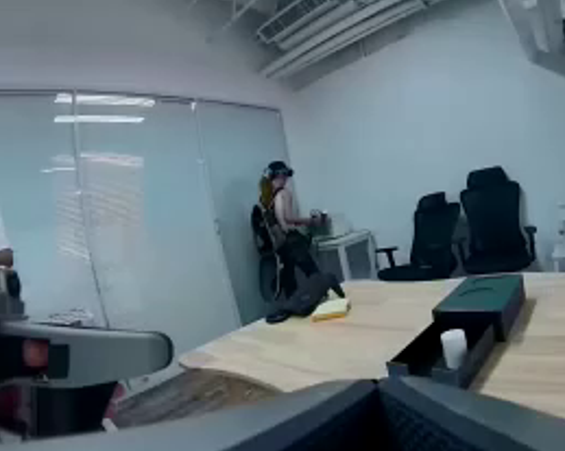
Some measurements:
Could you estimate how much farther the point at (232, 181) is from the camera than the point at (524, 133)? (Unit: m)

1.29 metres

Can you see whether the point at (195, 33) or the point at (118, 33) is farther from the camera?

The point at (195, 33)

Let me know the depth of the point at (188, 197). (Unit: m)

3.18 metres

Quick one: depth of the point at (293, 46)? (Unit: m)

3.25 metres

